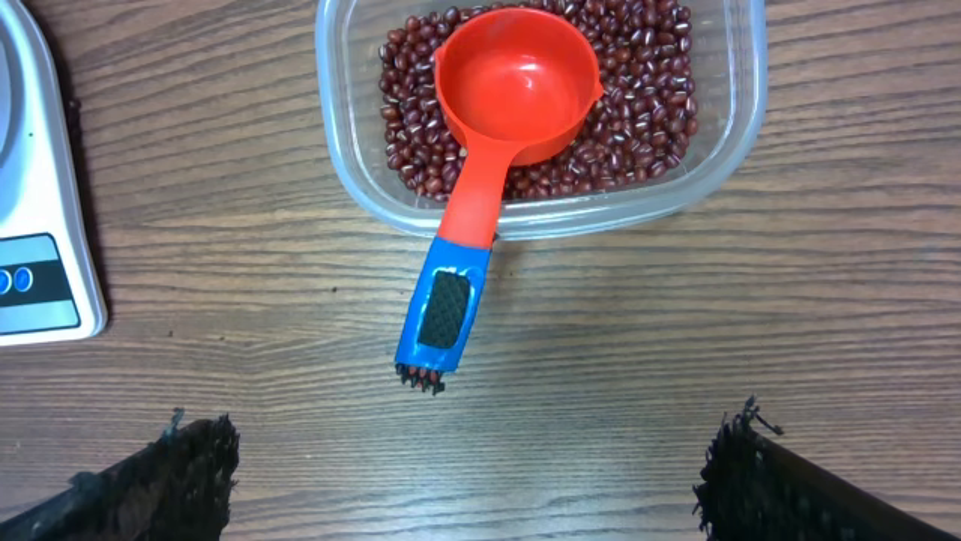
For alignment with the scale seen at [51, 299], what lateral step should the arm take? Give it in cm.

24.3cm left

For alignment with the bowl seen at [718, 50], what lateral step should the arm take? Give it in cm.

8.9cm right

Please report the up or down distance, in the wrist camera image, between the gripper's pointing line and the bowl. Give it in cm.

7.0cm up

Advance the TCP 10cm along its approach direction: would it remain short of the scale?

yes

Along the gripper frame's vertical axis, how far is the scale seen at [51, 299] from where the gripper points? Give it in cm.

5.9cm down

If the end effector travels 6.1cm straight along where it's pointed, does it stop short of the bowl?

yes

